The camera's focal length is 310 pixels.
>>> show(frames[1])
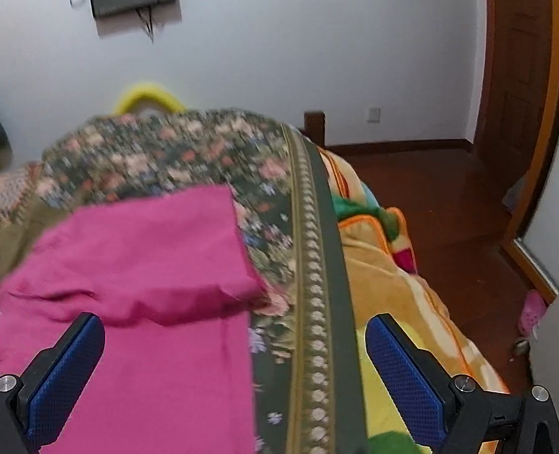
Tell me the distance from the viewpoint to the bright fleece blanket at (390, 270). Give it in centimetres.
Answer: 39.0 cm
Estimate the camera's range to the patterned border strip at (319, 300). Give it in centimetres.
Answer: 33.7 cm
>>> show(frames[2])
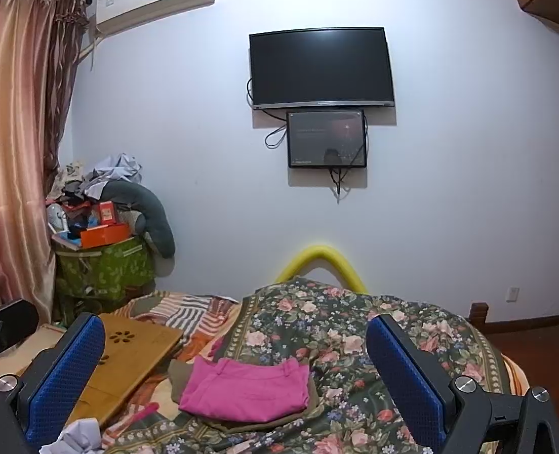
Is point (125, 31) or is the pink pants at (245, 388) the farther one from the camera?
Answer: point (125, 31)
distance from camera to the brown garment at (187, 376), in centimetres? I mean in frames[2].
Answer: 62.6 cm
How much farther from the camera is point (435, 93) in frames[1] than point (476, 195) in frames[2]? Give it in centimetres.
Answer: 27.4 cm
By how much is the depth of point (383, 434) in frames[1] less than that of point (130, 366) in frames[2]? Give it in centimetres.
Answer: 48.6 cm
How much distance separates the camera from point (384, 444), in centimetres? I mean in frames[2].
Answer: 40.4 cm
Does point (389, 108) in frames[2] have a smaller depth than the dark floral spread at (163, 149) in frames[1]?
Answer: no
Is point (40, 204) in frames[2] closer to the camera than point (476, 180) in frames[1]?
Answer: yes
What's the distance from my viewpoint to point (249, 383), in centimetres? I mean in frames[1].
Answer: 24.6 cm
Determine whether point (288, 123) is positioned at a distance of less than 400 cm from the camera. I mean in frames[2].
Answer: yes
